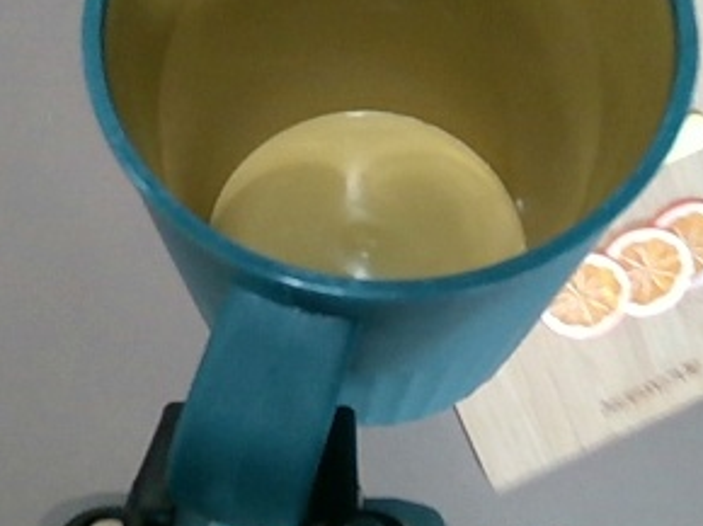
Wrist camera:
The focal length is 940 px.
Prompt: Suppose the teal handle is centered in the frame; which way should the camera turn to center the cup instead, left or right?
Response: right

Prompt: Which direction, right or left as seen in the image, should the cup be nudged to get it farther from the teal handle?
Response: right

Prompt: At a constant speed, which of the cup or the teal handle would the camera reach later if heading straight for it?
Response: the cup

